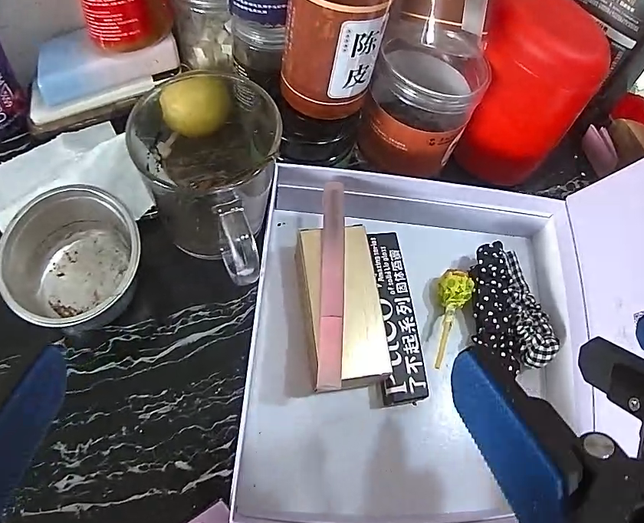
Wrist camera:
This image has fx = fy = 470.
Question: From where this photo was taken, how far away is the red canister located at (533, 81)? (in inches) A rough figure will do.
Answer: Along the camera's viewing axis, the red canister located at (533, 81) is 11 inches out.

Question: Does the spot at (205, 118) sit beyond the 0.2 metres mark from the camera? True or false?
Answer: true

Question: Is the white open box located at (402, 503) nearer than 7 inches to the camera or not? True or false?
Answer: false

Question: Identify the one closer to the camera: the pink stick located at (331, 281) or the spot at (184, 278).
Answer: Of the two, the pink stick located at (331, 281) and the spot at (184, 278), the one nearest the camera is the pink stick located at (331, 281).

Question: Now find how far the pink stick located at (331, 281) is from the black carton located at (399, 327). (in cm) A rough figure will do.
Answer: distance from the black carton located at (399, 327) to the pink stick located at (331, 281) is roughly 6 centimetres

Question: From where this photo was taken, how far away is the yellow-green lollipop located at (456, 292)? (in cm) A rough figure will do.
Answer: The yellow-green lollipop located at (456, 292) sits 32 centimetres from the camera.

